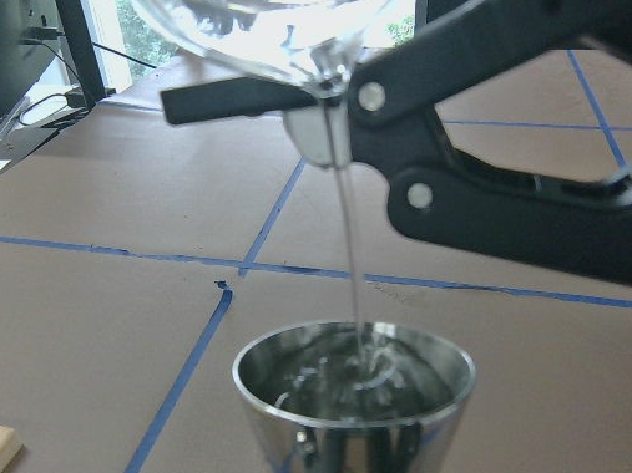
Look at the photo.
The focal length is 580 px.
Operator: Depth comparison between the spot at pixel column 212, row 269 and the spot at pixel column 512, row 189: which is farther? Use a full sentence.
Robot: Measured from the camera, the farther of the spot at pixel column 212, row 269 and the spot at pixel column 512, row 189 is the spot at pixel column 212, row 269.
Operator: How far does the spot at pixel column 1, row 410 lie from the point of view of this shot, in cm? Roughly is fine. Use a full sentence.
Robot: The spot at pixel column 1, row 410 appears at a camera distance of 43 cm.
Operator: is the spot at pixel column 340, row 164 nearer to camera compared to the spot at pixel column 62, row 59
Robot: Yes
